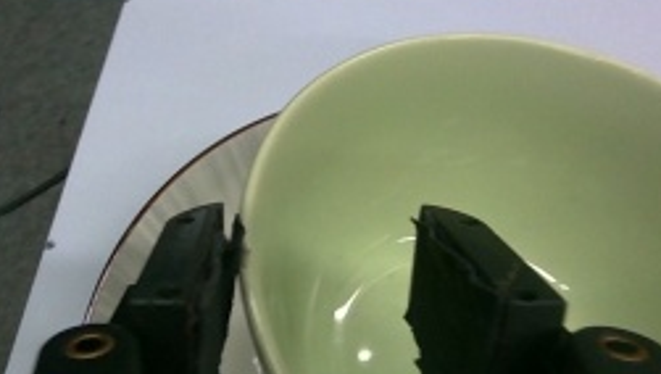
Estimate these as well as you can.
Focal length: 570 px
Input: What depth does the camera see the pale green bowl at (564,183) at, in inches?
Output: approx. 6 inches
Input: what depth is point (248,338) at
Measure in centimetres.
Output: approx. 16 centimetres
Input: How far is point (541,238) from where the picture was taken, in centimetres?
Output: approx. 17 centimetres
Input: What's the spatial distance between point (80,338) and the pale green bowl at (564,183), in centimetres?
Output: approx. 13 centimetres
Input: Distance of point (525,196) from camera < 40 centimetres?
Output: yes
